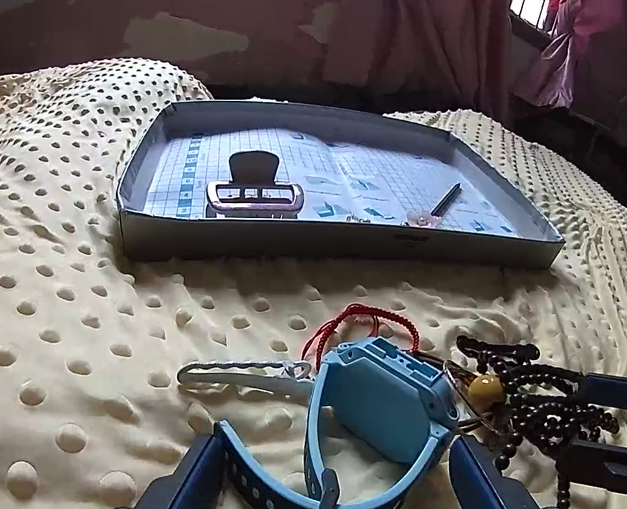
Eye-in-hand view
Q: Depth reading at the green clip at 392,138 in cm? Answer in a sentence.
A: I can't tell, because I don't see any green clip.
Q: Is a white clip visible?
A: yes
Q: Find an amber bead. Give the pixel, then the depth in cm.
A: 486,390, 14.3 cm
